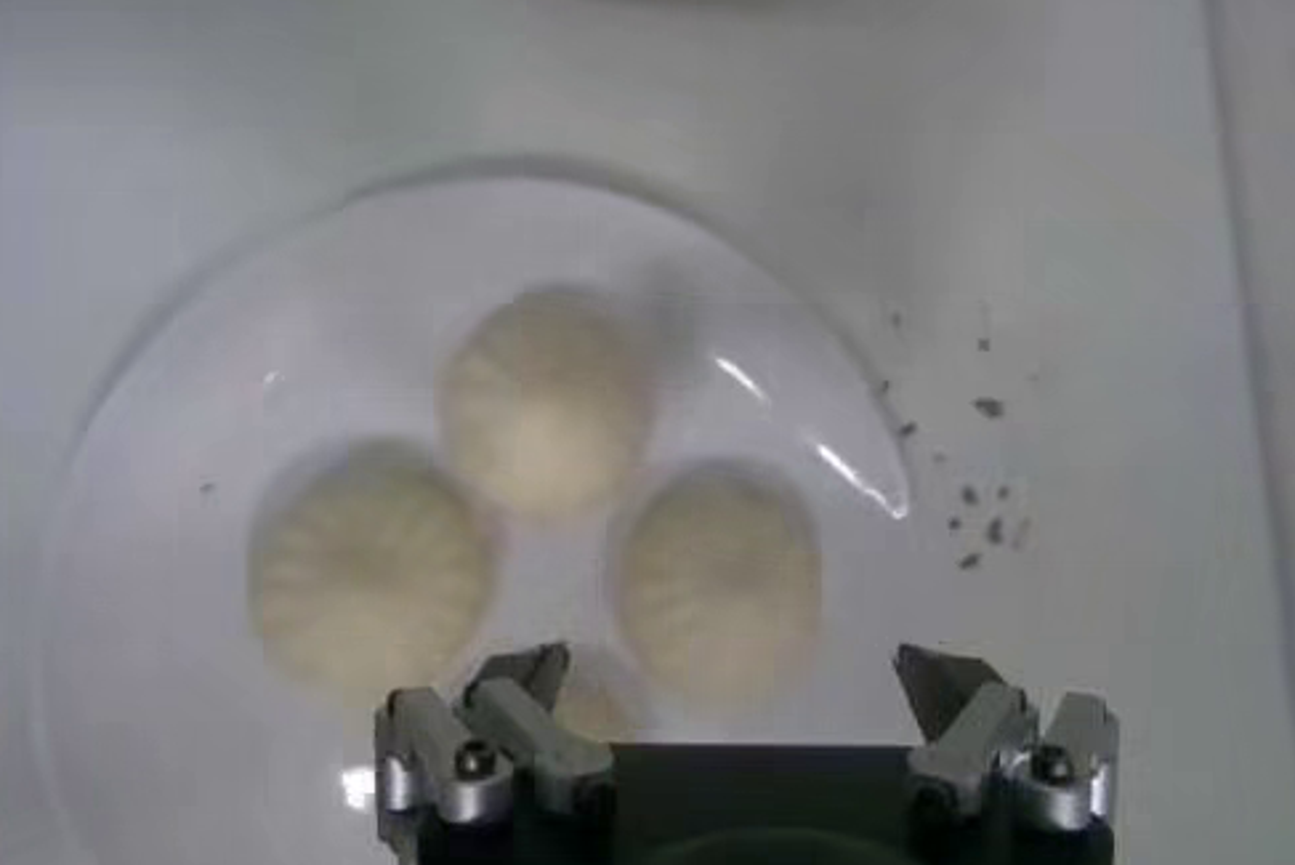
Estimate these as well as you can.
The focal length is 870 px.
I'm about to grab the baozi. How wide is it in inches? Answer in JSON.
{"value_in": 3.3}
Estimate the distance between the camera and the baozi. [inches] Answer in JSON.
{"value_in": 13.0}
